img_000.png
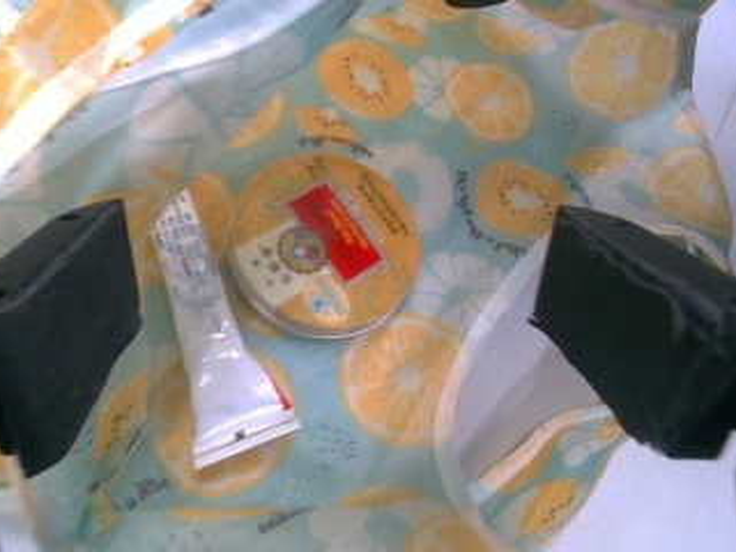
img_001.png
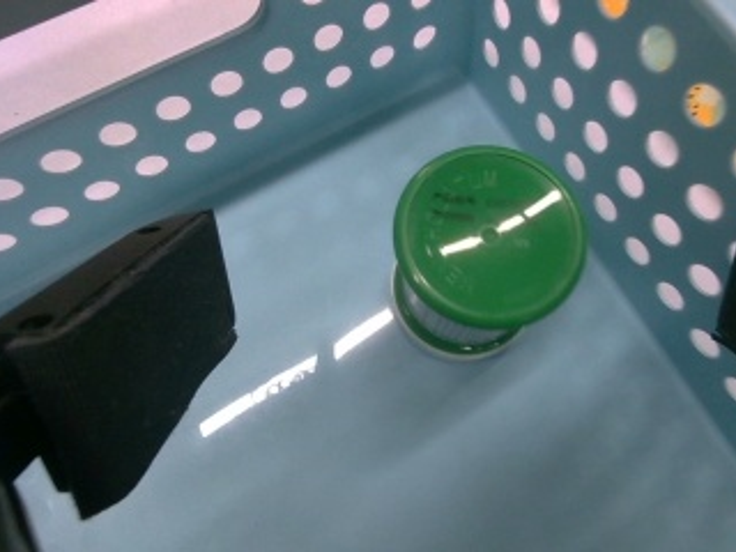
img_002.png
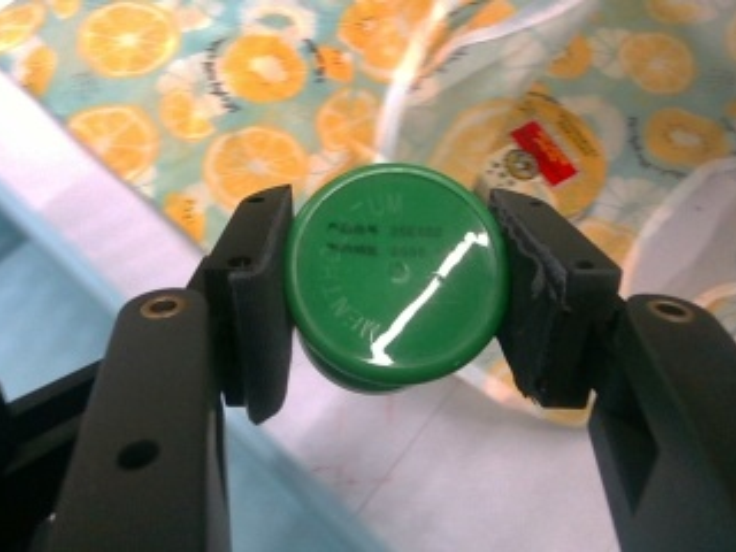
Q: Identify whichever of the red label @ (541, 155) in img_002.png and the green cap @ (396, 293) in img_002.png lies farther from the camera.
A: The red label
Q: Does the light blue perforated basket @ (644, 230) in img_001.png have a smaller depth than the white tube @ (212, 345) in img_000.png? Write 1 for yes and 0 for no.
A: 1
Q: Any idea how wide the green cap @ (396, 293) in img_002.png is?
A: 1.4 inches
